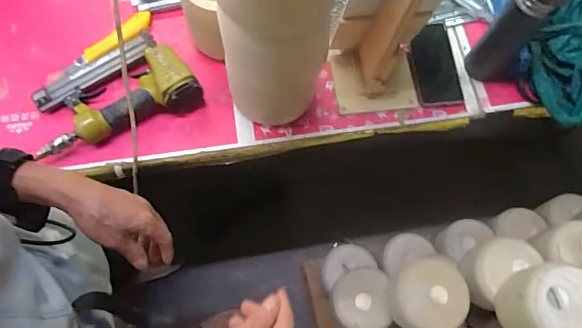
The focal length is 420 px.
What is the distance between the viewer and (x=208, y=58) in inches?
29.58

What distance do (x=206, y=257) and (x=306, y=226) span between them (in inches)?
12.46

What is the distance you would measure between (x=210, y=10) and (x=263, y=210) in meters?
0.796

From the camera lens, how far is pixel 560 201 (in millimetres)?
1150

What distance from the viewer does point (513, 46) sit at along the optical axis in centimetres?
70.9

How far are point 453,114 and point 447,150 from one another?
0.727m

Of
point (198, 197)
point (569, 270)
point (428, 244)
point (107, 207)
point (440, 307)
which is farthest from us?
point (198, 197)

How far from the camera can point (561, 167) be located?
4.651 ft

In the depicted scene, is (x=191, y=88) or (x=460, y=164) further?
(x=460, y=164)

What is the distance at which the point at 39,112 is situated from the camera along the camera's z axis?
0.714 metres

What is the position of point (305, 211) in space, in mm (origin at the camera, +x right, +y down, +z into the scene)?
(45, 149, 1323)

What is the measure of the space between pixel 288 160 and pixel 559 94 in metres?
0.778

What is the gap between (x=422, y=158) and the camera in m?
1.365

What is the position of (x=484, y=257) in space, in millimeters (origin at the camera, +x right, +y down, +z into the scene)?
(382, 184, 826)

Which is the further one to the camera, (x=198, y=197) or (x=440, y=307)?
(x=198, y=197)

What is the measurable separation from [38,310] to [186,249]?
912 millimetres

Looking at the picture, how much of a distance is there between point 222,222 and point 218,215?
0.082ft

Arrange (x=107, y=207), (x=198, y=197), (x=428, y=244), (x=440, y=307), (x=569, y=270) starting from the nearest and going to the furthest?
1. (x=107, y=207)
2. (x=569, y=270)
3. (x=440, y=307)
4. (x=428, y=244)
5. (x=198, y=197)

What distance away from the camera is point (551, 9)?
0.570m

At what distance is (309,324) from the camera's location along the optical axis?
4.412 ft

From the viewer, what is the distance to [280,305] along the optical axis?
41.5 cm

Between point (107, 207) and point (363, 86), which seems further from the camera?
point (363, 86)

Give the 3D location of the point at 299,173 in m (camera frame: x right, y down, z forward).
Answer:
(0.027, 0.029, 1.331)
